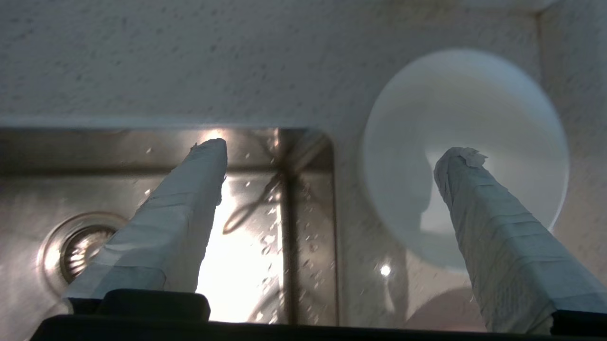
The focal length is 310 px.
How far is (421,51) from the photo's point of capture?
0.755 feet

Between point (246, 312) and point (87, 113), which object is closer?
point (87, 113)

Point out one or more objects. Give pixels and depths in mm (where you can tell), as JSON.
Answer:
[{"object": "sink", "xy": [265, 189], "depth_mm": 401}, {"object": "counter strip", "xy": [350, 228], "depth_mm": 212}, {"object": "white bowl", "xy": [474, 108]}]

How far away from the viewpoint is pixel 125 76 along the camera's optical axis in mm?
195

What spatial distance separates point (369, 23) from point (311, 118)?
0.084m

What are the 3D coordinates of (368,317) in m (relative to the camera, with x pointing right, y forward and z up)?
(0.043, 0.206, -0.099)

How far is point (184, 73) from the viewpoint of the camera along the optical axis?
0.201 meters

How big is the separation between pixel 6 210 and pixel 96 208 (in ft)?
0.329

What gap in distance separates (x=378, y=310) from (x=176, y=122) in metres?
0.184

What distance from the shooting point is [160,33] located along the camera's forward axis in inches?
7.86

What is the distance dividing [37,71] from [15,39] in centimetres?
2.3

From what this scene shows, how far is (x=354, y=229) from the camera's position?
0.696ft

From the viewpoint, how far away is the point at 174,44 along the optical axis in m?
0.201

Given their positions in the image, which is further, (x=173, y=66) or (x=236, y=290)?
(x=236, y=290)

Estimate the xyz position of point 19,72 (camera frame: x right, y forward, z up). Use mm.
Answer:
(-175, 185, 61)

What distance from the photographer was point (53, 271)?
0.360 m

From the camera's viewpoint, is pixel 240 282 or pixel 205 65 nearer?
pixel 205 65

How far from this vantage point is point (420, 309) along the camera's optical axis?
21.1cm
